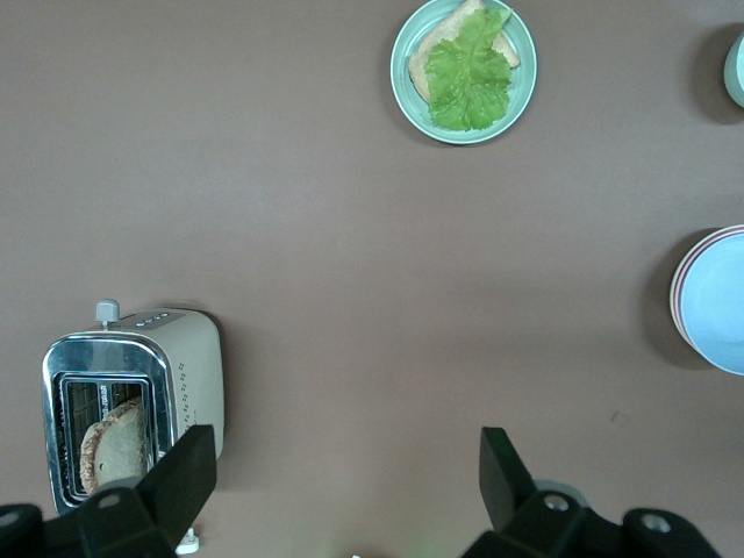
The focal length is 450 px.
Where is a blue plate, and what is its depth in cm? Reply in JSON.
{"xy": [712, 295], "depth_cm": 64.2}
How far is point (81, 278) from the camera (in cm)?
67.0
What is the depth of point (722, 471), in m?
0.69
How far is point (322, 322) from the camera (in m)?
0.67
